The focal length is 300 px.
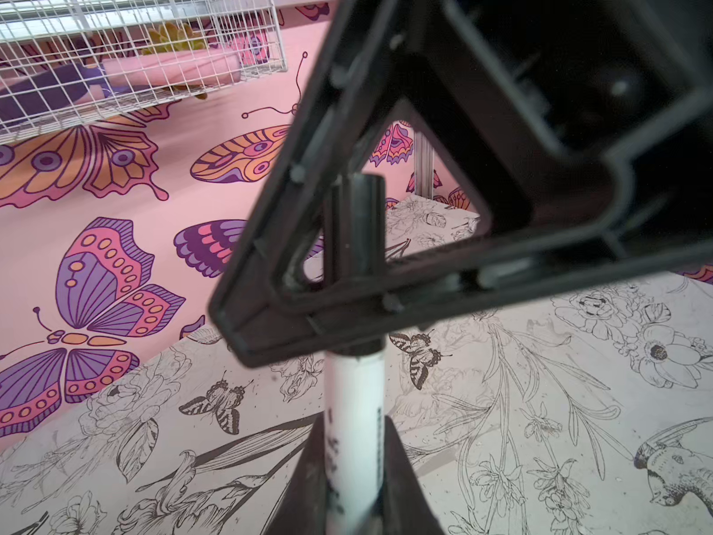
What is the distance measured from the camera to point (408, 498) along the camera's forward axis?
0.063m

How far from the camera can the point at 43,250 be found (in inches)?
13.91

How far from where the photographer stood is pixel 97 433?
37.8 centimetres

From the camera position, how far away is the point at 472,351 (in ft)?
1.310

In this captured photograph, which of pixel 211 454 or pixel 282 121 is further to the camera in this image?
pixel 282 121

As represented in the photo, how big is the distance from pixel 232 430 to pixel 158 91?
338 millimetres

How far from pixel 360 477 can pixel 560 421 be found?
13.89 inches

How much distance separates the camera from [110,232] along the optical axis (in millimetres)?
391

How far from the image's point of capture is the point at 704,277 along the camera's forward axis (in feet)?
1.525

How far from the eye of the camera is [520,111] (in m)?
0.042

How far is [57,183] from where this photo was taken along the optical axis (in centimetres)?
34.2

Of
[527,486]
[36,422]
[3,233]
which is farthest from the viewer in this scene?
[36,422]

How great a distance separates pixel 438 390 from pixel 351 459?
333 millimetres

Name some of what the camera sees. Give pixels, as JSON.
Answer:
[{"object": "white wire basket", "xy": [104, 69]}, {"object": "white pen", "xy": [354, 393]}, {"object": "black pen cap", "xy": [354, 222]}]

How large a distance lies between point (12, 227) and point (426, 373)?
50.5cm

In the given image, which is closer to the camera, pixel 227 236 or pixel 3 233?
pixel 3 233

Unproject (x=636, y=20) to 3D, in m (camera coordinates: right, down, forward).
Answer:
(0.030, -0.025, 0.032)

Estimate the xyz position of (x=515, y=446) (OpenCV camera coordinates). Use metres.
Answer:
(0.161, 0.170, 0.311)
